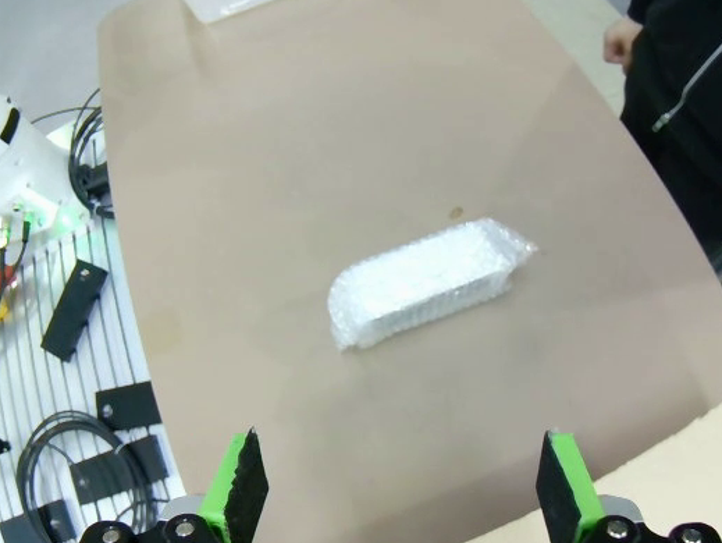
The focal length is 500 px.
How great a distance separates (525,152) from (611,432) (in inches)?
12.12

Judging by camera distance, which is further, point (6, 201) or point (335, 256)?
point (6, 201)

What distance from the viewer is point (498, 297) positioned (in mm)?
476

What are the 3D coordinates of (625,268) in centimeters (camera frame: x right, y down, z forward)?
(27.1, -0.6, 47.1)

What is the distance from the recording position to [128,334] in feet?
2.18

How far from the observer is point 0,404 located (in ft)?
2.12

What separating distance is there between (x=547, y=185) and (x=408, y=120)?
0.17 m

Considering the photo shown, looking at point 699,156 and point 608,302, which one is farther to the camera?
point 699,156

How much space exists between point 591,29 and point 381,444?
1.95 meters

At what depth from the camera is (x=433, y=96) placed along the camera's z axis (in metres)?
0.57

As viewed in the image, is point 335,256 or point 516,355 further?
point 335,256

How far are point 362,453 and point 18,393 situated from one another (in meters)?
0.58

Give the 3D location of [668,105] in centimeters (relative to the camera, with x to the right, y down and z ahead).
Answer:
(40.0, -22.4, 55.2)

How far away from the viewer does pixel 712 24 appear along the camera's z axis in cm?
43.2

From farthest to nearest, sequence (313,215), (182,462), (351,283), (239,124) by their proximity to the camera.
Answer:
(239,124) → (313,215) → (182,462) → (351,283)

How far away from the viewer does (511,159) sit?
0.53 m

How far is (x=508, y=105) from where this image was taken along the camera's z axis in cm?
55.2

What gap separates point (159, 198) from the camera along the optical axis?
0.56 metres

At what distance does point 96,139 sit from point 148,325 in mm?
442

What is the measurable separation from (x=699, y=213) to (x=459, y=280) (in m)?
0.45

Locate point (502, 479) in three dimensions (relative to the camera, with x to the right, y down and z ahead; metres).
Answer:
(0.128, 0.187, 0.416)

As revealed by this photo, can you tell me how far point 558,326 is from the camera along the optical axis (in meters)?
0.46

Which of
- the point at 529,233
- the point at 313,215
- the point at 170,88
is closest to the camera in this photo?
the point at 529,233
